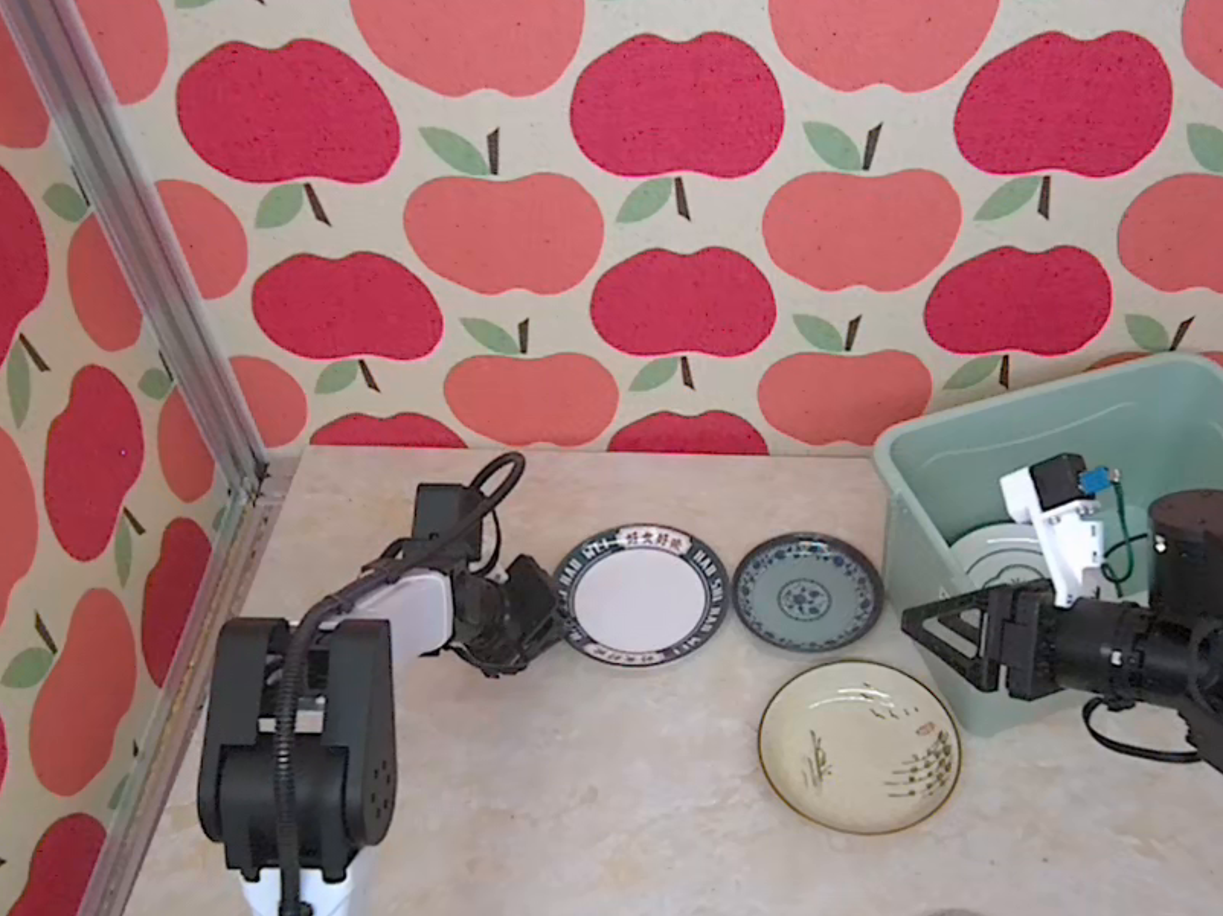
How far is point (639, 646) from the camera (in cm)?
107.0
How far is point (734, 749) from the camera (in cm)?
101.6
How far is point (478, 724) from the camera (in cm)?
102.5
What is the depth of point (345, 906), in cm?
62.0
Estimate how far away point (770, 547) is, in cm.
114.4
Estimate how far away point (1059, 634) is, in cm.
66.9
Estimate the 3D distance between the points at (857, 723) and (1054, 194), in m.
0.525
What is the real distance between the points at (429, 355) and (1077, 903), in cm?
81.8
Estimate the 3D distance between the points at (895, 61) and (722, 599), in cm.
51.0
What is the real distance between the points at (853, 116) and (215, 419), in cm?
73.0
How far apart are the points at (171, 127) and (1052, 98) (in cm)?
76.5
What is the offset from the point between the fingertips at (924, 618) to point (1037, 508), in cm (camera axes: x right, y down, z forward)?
5.6, -7.0, -7.0
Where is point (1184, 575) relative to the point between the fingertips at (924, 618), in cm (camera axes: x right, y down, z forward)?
11.1, -2.9, -15.4
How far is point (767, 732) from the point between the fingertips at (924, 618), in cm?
27.6
